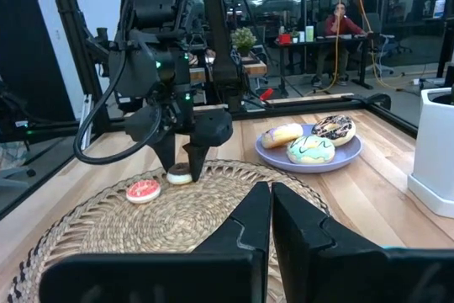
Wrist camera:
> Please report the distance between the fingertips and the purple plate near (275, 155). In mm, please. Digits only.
408
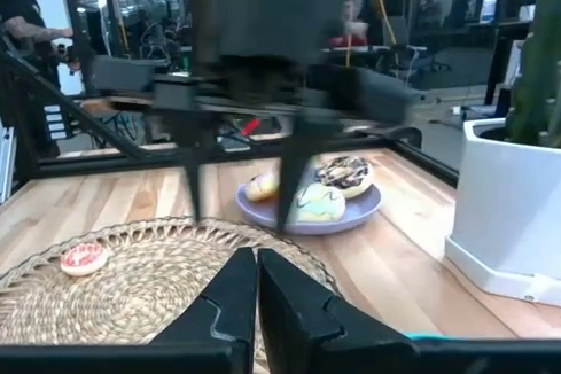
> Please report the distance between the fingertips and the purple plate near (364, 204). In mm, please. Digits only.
433
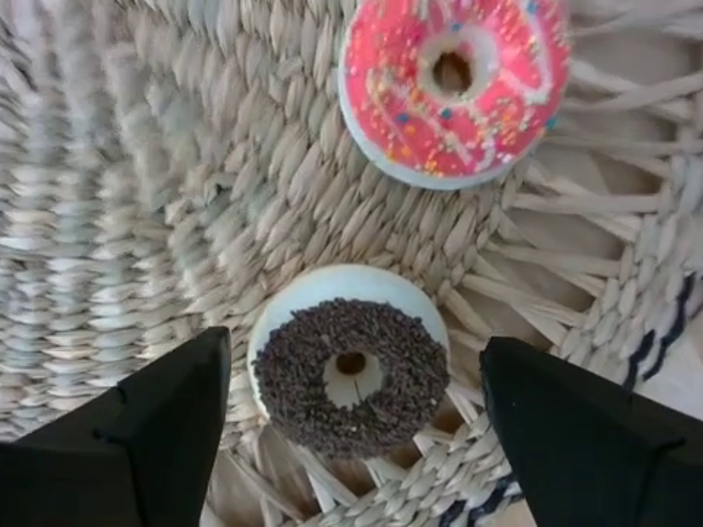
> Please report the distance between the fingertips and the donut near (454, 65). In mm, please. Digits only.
65
